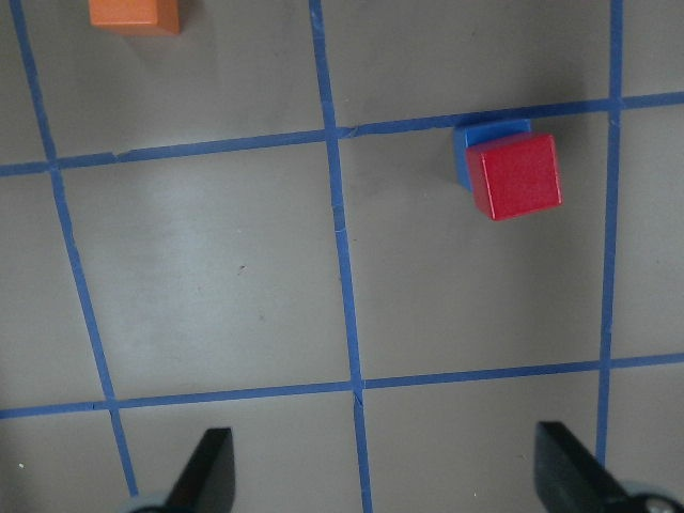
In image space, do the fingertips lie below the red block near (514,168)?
yes
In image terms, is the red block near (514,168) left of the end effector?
no
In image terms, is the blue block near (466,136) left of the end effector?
no
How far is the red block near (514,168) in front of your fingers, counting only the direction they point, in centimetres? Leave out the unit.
19.0
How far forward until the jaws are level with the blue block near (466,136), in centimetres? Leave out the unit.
23.2
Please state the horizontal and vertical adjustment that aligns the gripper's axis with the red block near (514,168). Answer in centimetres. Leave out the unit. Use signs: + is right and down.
10.3, -9.7
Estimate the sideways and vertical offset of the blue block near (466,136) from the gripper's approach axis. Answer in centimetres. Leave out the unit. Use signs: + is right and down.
8.0, -12.4
